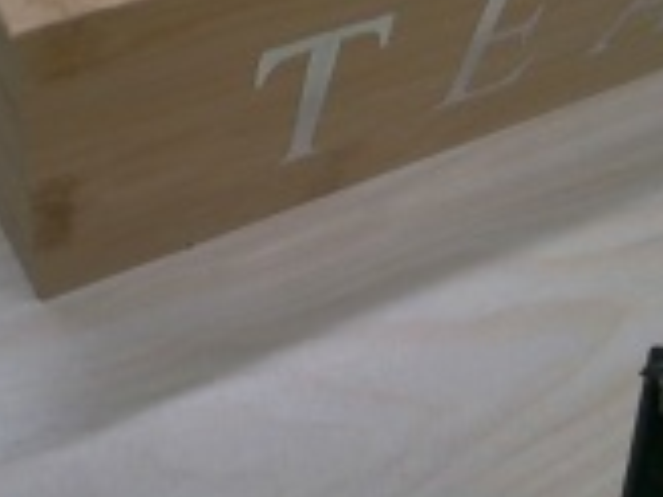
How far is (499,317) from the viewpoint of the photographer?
0.212 m

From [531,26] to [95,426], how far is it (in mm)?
134

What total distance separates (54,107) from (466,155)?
12.4cm

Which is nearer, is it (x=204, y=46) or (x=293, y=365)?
(x=204, y=46)

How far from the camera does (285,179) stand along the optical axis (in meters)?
0.207

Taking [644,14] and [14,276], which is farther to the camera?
[644,14]

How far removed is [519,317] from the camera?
21.3 cm

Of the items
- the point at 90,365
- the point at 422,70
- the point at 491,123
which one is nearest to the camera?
the point at 90,365

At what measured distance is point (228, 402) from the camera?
18.3 cm

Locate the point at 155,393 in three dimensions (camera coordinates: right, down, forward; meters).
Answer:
(-0.037, 0.031, 0.181)

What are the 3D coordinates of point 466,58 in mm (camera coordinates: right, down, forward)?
(29, -42, 213)

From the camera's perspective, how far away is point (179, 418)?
179 mm

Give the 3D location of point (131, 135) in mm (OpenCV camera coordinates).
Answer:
(-38, -21, 165)

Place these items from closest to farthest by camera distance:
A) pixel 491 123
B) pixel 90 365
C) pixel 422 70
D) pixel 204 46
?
1. pixel 204 46
2. pixel 90 365
3. pixel 422 70
4. pixel 491 123

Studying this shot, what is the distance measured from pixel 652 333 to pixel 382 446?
7.4 cm

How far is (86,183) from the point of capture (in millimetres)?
168

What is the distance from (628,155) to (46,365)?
6.43 inches

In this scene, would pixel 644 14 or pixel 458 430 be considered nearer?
pixel 458 430

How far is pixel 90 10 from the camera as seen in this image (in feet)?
0.454

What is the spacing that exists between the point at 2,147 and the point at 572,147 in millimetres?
151

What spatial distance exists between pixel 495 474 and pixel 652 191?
0.098 m

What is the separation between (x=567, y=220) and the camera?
0.772ft

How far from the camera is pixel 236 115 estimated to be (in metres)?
0.179
